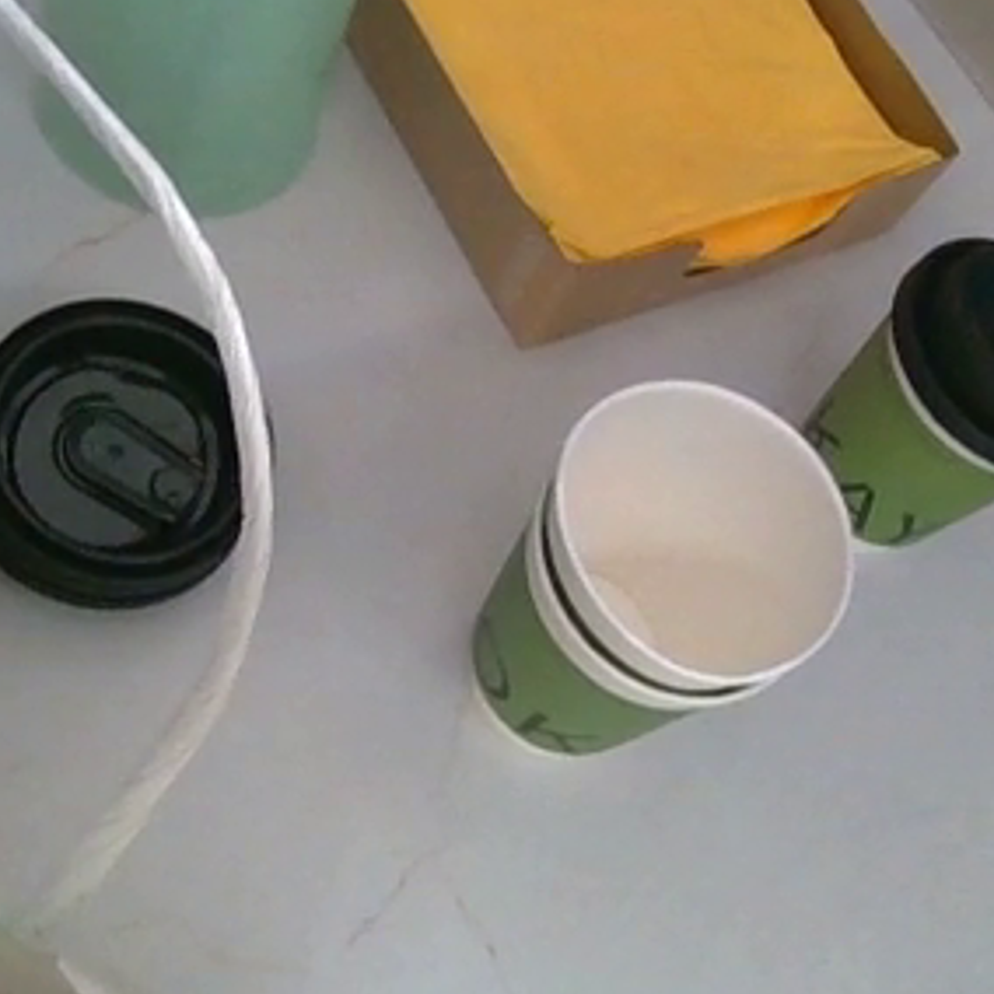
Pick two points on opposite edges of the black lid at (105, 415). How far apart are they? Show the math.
Physical size: about 9.2 cm
Edges: (105, 302), (105, 607)
Size in the image = 607 - 302 = 305 px
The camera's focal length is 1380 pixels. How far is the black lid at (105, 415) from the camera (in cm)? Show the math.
Depth = focal length * physical size / size in the image = 1380 * 9.2 / 305 = 41.6 cm
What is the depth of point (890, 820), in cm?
49.1
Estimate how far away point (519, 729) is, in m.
0.438
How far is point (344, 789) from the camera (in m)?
0.431
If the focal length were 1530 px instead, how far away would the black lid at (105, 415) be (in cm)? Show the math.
Depth = focal length * physical size / size in the image = 1530 * 9.2 / 305 = 46.2 cm
